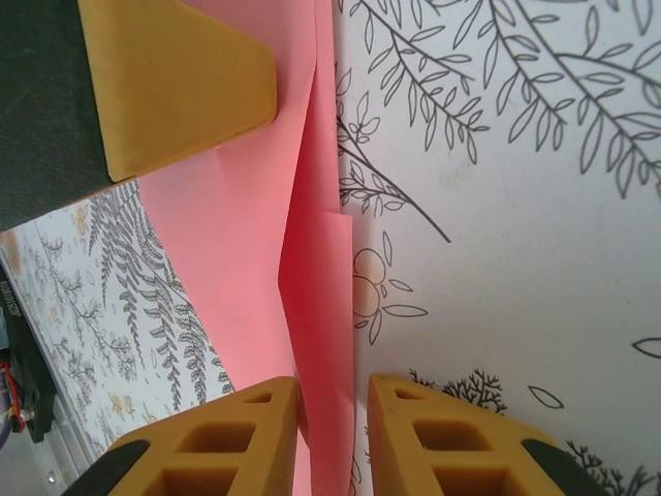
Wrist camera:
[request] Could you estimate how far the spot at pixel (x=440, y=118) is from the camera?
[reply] 7.6 cm.
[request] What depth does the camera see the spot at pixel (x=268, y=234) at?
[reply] 10.8 cm.
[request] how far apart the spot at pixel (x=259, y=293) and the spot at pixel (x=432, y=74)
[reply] 7.2 cm.
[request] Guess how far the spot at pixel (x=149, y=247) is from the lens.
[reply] 16.1 cm.
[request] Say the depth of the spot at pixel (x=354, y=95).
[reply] 8.7 cm.
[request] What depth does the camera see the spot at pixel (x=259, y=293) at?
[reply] 11.5 cm.
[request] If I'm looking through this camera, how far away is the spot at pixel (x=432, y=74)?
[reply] 7.6 cm.
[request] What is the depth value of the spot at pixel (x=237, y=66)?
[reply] 8.4 cm.
